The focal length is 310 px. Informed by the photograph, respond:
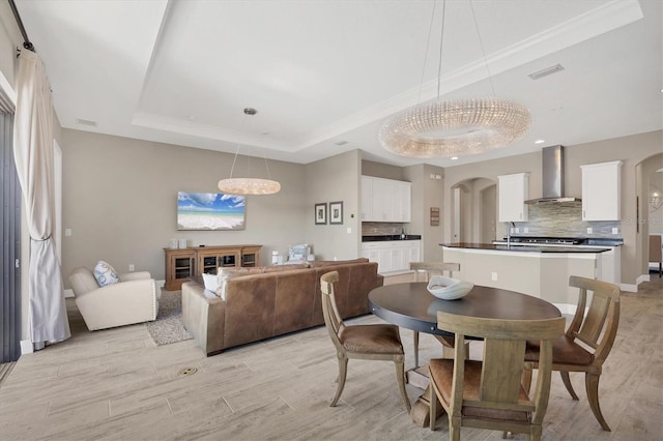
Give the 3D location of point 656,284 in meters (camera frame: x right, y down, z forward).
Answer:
(6.61, 1.30, 6.27)

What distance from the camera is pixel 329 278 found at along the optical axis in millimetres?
2221

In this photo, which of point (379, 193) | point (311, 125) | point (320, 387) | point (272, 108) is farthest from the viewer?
point (379, 193)

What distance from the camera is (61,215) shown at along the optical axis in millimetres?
5113

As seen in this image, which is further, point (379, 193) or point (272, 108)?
point (379, 193)

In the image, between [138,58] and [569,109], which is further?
[569,109]

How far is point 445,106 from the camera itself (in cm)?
237

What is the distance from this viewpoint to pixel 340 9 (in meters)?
2.62

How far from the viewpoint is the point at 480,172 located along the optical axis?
759 cm

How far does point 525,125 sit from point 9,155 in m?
4.58

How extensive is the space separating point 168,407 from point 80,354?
4.97 ft

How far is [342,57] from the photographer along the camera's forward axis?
11.0ft

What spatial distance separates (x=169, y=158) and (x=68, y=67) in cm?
304

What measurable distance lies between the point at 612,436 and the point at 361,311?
2.54 meters

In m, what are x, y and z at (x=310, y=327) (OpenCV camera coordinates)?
(-0.25, 1.27, 3.66)

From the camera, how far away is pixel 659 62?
3080 millimetres

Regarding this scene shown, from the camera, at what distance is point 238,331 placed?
3.05 m

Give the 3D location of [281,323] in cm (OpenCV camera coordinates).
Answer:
(-54, 111, 333)

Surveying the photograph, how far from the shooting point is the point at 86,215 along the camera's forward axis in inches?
211

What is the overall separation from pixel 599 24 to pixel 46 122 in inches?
206

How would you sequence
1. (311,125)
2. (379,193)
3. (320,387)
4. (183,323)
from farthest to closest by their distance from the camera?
(379,193) → (311,125) → (183,323) → (320,387)

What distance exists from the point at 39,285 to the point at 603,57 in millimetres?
5861

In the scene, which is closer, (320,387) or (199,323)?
(320,387)
